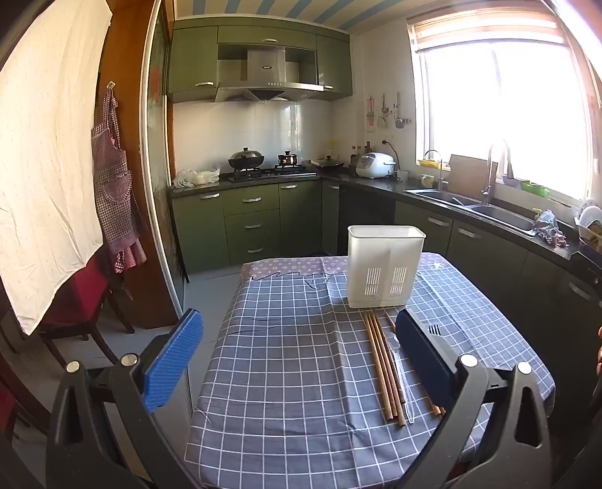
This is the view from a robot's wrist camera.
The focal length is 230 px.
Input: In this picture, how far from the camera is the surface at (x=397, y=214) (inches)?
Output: 49.1 inches
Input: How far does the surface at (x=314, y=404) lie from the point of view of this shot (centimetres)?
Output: 25.8 centimetres
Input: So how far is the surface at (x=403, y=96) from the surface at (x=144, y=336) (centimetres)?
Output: 266.1 centimetres
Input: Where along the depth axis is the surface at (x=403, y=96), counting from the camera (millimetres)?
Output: 1519 millimetres
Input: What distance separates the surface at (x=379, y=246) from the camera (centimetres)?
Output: 39.1 centimetres
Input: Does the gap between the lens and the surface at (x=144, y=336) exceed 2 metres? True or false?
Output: false
